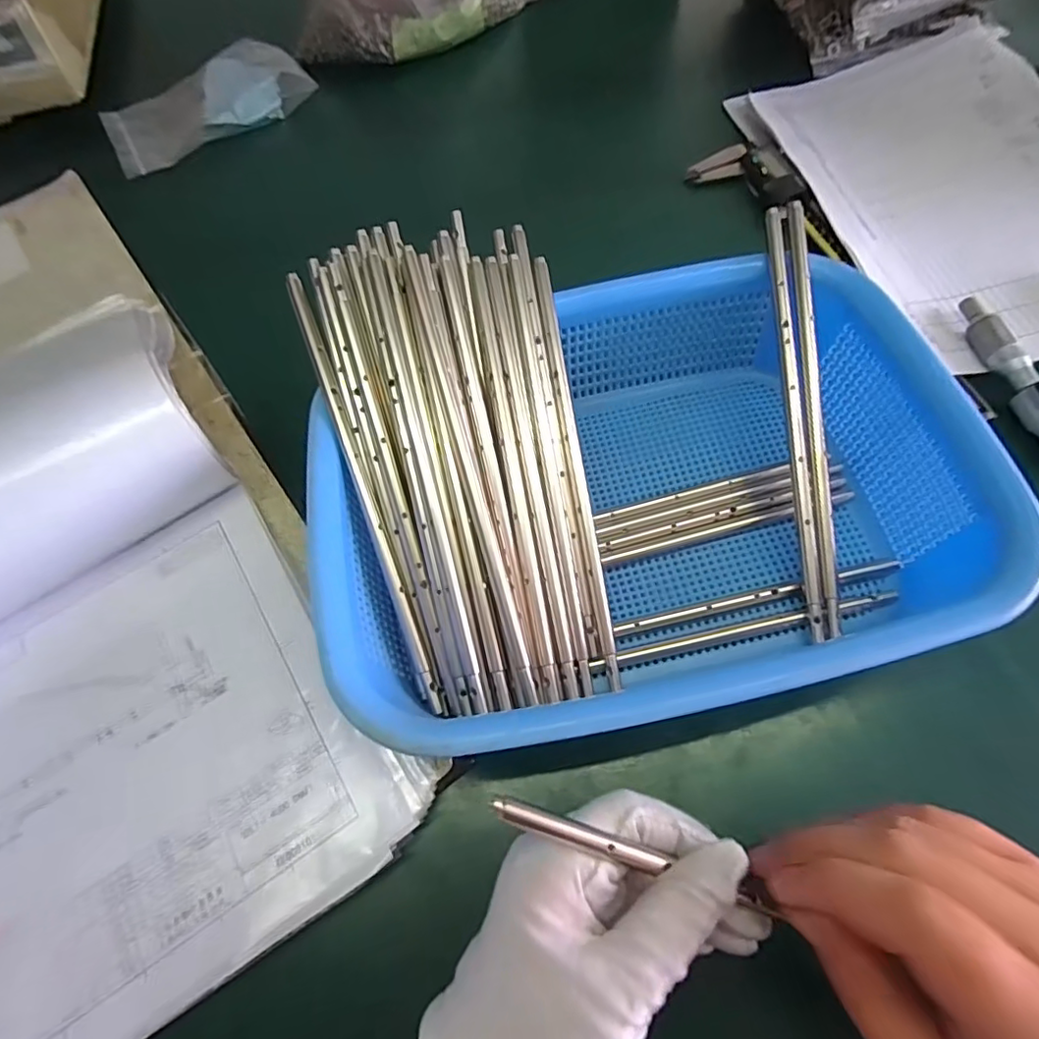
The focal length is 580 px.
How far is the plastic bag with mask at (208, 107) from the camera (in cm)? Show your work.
Endpoints: (112, 145), (300, 64)
True span ≈ 18.6 cm
Apparent span = √((300 − 112)² + (145 − 64)²) = 205 px
Depth = focal length × true span / apparent span = 580 × 18.6 / 205 = 52.6 cm
